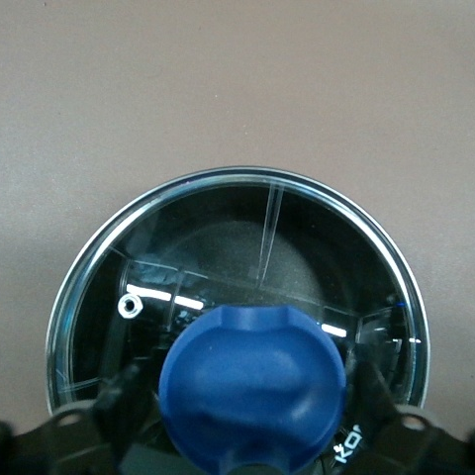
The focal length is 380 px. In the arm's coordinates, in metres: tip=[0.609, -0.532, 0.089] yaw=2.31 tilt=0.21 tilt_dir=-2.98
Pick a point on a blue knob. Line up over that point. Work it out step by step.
Blue knob: pixel (251, 387)
Spot straight below the gripper: (253, 386)
Gap right in the picture ≈ -0.002 m
Gap up in the picture ≈ 0.010 m
Picture right, in the arm's axes = (cos(yaw), sin(yaw)) = (cos(2.31), sin(2.31)) = (-0.674, 0.739)
Picture up, in the arm's axes = (-sin(yaw), cos(yaw)) = (-0.739, -0.674)
Move = gap right * picture right + gap up * picture up = -0.002 * (-0.674, 0.739) + 0.010 * (-0.739, -0.674) = (-0.006, -0.008) m
New position = tip + move = (0.609, -0.532) + (-0.006, -0.008) = (0.603, -0.540) m
Length of the move = sqrt((-0.006)^2 + (-0.008)^2) = 0.010 m
Lined up already (within 0.02 m)? 0.010 < 0.02, so yes
